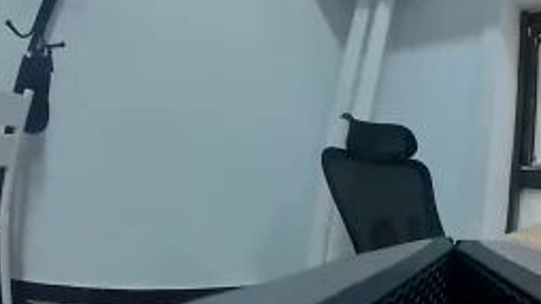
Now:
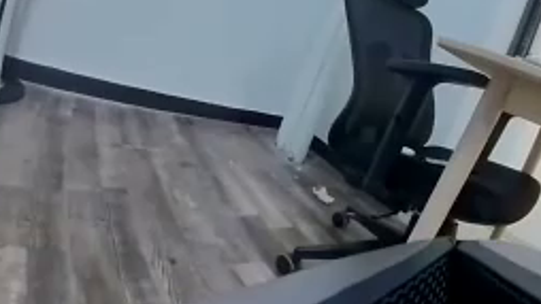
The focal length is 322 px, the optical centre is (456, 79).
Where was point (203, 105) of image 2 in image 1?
[218, 289]
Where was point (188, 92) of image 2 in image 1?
[200, 281]
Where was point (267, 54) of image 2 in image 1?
[270, 223]
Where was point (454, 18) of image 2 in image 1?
[448, 149]
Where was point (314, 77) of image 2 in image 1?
[323, 241]
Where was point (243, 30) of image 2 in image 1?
[241, 207]
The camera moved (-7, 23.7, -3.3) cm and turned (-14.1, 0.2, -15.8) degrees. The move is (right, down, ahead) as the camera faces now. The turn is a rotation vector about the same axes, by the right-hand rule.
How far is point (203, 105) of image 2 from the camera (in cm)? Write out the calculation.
Same point in image 1: (218, 289)
Lens distortion: too large to triangulate
Estimated depth ≈ 145.2 cm
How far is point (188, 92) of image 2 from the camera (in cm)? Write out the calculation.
Same point in image 1: (200, 281)
Lens distortion: too large to triangulate
Estimated depth ≈ 137.5 cm
